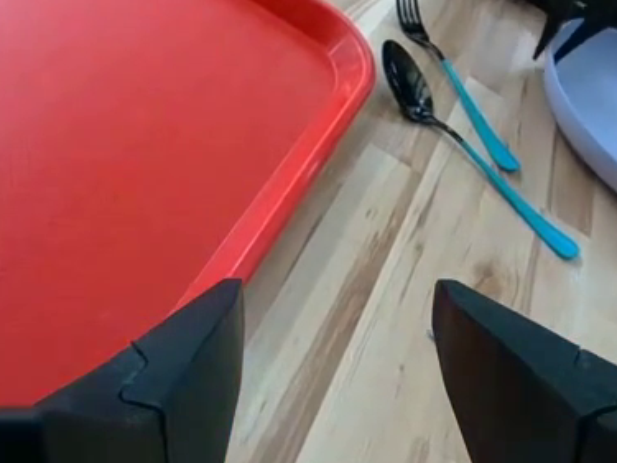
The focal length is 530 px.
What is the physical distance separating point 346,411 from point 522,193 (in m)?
0.23

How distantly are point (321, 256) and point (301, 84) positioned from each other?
0.13 metres

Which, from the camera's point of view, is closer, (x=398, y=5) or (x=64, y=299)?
(x=64, y=299)

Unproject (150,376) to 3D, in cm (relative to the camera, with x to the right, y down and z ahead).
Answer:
(-2.0, 1.8, 6.7)

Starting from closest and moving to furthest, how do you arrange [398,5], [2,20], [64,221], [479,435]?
1. [479,435]
2. [64,221]
3. [2,20]
4. [398,5]

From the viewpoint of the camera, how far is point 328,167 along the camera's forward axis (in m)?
0.34

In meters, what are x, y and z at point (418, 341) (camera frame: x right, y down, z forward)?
(0.059, 0.059, 0.290)

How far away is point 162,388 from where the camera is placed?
64 millimetres

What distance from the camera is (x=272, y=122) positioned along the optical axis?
0.34 m

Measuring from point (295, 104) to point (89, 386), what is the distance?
30.7 centimetres

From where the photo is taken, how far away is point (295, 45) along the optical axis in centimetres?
38.7

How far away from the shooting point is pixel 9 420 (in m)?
0.04

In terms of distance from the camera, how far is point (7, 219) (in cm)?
24.2

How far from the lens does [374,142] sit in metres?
0.36

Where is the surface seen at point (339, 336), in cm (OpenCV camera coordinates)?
(1.6, 5.4, 27.5)

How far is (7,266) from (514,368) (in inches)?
8.85

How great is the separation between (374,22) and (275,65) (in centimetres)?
12.8

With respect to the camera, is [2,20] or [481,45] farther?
[481,45]

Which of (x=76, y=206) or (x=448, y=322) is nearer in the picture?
(x=448, y=322)

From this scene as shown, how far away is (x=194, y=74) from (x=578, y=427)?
0.32 meters

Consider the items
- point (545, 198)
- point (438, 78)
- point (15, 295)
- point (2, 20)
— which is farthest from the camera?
point (438, 78)

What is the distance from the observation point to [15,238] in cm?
23.9

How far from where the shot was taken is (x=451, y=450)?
10.35 inches
